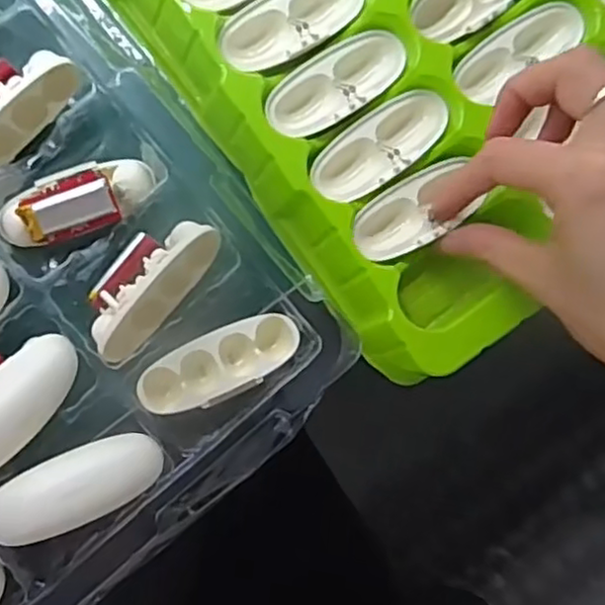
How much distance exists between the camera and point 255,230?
0.928 feet

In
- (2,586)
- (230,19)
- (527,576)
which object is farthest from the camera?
(527,576)

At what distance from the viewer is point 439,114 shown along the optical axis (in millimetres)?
306

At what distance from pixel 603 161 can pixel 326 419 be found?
0.963m

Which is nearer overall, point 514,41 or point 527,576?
point 514,41

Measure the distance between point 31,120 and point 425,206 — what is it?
0.538ft

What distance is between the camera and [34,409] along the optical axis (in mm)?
240

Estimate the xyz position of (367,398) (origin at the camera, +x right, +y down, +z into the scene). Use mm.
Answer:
(105, 164, 1159)

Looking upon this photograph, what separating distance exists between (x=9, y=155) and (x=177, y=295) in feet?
0.292

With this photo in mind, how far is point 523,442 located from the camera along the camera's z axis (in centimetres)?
104.6

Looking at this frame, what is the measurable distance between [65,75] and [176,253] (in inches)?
3.23

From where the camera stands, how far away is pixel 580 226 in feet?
0.795

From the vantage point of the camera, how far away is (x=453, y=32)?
0.317 meters

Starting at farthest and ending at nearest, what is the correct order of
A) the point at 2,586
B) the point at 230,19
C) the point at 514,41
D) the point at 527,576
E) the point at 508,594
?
the point at 527,576
the point at 508,594
the point at 514,41
the point at 230,19
the point at 2,586

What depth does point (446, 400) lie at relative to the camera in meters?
1.115

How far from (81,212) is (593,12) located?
234mm

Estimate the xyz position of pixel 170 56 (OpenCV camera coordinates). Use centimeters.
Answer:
(-5.7, -10.3, 29.1)

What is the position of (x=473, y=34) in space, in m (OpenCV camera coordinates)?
(0.072, -0.115, 0.317)

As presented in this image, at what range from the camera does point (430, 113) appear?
0.307 metres

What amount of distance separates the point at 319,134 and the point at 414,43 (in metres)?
0.054

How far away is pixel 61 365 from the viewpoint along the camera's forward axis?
248mm

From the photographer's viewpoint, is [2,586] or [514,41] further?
[514,41]

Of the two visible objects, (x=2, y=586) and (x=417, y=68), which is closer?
(x=2, y=586)
